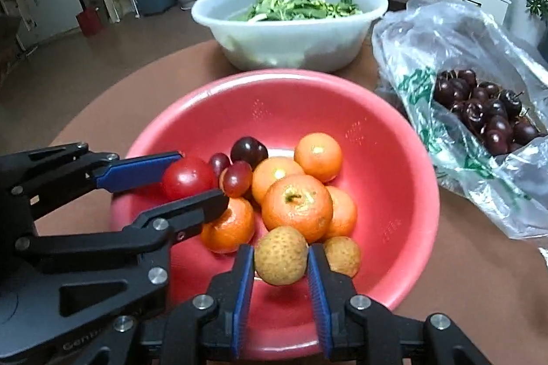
The depth of the small yellow fruit at pixel (x=282, y=248) relative to the red bowl at pixel (x=386, y=174), from the camera's perspective: closer.
To reach the horizontal middle of the picture, the red bowl at pixel (x=386, y=174) must slide left.
Carrying the red bowl at pixel (x=386, y=174) to the small yellow fruit at pixel (x=282, y=248) means a horizontal move to the left in the frame.
The displacement taking the red bowl at pixel (x=386, y=174) to the red tomato at pixel (x=190, y=175), expressed in the camera's left/right, up/down and forward/back, is 119 millimetres left, 2 millimetres down and 22 millimetres back.
Considering only the image's vertical axis, the way the small yellow fruit at pixel (x=282, y=248) lies from the red bowl at pixel (x=386, y=174) is down.
